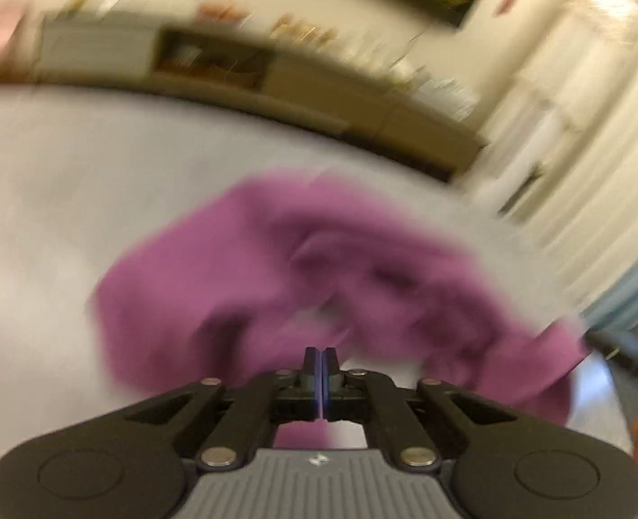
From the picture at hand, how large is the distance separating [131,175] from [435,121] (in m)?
1.754

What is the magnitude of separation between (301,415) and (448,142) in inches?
79.61

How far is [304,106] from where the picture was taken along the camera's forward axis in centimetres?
154.7

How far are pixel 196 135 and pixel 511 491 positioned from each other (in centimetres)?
48.9

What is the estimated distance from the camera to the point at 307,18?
1.457 m

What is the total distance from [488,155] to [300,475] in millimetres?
2251

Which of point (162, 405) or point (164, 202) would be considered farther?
point (164, 202)

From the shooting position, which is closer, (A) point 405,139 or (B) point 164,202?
(B) point 164,202

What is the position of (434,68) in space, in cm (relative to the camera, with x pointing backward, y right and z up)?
(-173.5, 68.6, 116.5)

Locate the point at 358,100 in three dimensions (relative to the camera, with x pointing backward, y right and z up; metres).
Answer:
(-1.564, 0.192, 0.796)

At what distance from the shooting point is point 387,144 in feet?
5.883

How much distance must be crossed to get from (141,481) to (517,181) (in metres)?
2.233

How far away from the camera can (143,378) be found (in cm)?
17.3

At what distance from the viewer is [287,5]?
1.380m

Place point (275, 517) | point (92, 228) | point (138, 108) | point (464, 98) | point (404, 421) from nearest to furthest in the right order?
1. point (275, 517)
2. point (404, 421)
3. point (92, 228)
4. point (138, 108)
5. point (464, 98)

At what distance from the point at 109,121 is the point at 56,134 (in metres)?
0.082

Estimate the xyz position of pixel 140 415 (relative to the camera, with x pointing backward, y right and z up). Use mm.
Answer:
(-71, -46, -39)

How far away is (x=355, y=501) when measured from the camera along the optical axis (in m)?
0.049

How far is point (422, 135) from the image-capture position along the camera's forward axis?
5.799ft

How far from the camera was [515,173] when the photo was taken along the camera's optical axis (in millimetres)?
1796

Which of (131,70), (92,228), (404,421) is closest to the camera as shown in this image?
(404,421)

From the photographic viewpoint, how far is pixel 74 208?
0.261 meters
